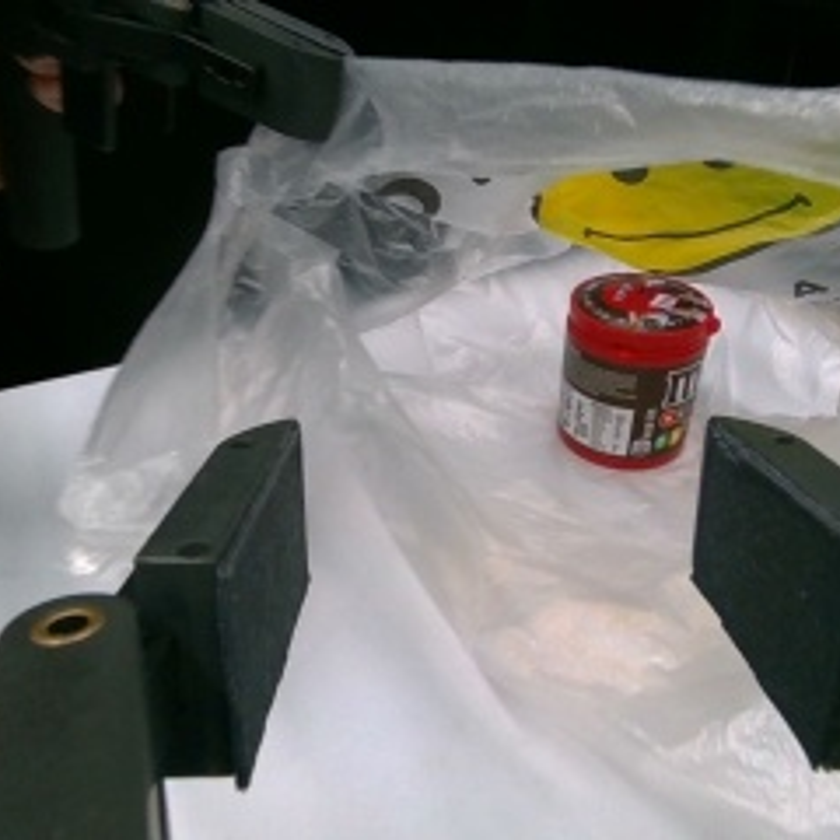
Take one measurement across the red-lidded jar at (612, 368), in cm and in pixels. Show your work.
True span ≈ 6.0 cm
Edge pixels: (566, 364), (698, 376)
Span in pixels = √((698 - 566)² + (376 - 364)²) = 133 px
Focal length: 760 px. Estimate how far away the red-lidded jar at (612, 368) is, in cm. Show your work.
Depth = focal length × true span / span in pixels = 760 × 6.0 / 133 = 34.3 cm
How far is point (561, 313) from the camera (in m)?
0.487
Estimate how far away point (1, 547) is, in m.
0.324
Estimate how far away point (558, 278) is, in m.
0.513
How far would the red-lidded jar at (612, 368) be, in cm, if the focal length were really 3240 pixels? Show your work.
Depth = focal length × true span / span in pixels = 3240 × 6.0 / 133 = 146.2 cm
